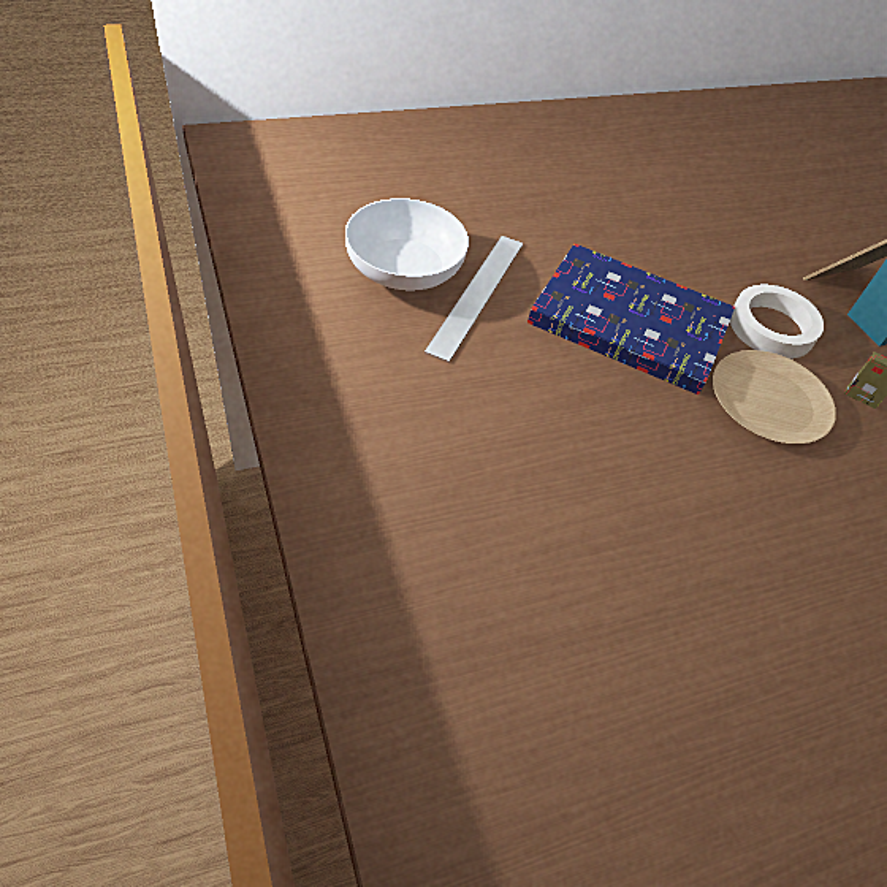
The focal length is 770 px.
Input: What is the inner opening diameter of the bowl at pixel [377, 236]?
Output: ~0.140 m
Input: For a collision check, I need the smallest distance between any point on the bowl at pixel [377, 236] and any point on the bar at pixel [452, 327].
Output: ~0.025 m
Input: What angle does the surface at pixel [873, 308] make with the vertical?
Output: ~0 degrees
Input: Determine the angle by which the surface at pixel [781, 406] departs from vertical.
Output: ~90 degrees
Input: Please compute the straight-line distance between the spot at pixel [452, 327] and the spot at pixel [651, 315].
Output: ~0.235 m
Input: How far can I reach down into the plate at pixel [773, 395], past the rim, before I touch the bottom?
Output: ~0.009 m
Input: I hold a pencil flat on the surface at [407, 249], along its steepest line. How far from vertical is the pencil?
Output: ~90 degrees
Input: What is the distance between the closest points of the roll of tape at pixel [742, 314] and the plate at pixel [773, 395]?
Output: ~0.008 m
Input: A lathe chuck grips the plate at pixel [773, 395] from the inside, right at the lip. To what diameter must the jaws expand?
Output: ~0.135 m
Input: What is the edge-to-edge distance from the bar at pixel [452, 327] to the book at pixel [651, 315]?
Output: ~0.055 m
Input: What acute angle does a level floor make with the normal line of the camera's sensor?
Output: ~52 degrees
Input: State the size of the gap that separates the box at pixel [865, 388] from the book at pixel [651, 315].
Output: ~0.150 m
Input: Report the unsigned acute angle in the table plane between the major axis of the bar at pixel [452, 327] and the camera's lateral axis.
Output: ~66 degrees
